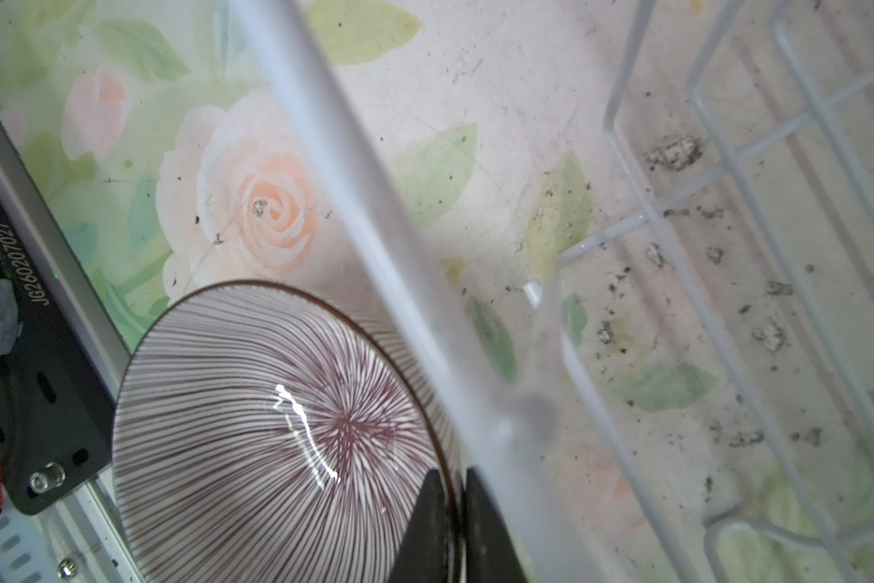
Am I closer to the ribbed bowl seen at x=264, y=432 or to the black mounting plate seen at x=39, y=334?
The ribbed bowl.
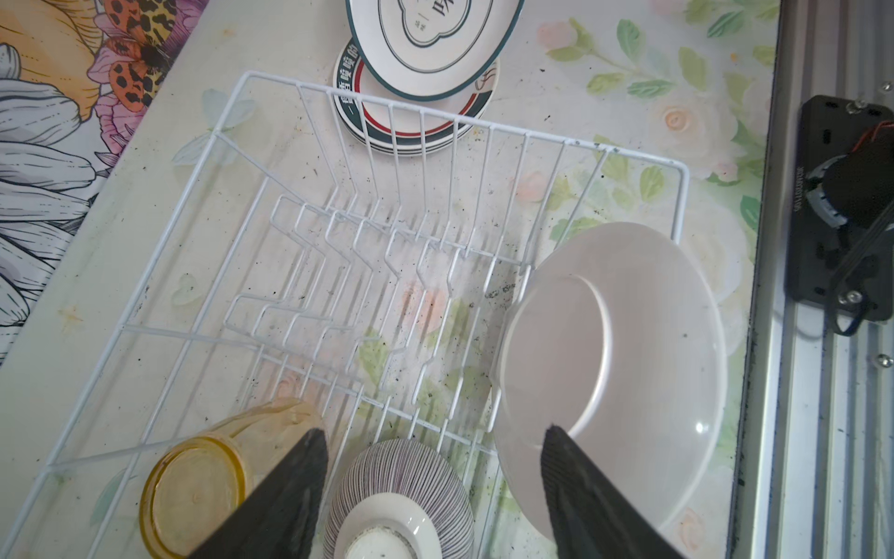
Am I closer to the amber tumbler seen at x=203, y=479 or to the white plate seen at x=619, y=368?
The white plate.
